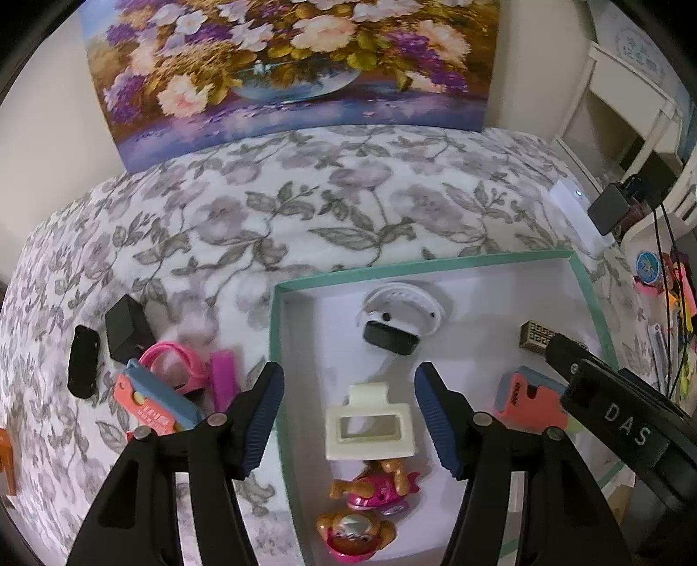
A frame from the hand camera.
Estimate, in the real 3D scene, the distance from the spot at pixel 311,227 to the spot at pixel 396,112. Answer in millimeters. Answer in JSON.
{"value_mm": 234}
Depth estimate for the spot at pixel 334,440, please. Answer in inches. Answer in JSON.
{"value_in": 5.4}
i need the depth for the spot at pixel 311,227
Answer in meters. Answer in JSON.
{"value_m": 0.239}
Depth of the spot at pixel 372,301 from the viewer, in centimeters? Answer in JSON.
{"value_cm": 18.5}
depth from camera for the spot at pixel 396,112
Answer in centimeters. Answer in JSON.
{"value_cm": 30.8}
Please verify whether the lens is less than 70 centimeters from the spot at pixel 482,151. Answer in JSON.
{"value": true}
